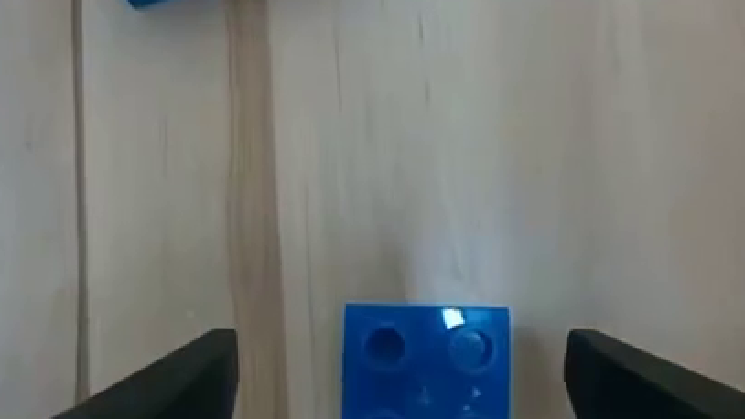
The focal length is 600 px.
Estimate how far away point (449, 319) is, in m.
0.109
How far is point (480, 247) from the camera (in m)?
0.133
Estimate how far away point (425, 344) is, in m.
0.109
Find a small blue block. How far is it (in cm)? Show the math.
Position in the image: (425, 352)
Edges: (343, 388), (510, 392)
Size in the image = sqrt((510 - 343)^2 + (392 - 388)^2) = 167 px
Real size: about 3.0 cm
Depth = focal length * real size / size in the image = 600 * 3.0 / 167 = 10.8 cm
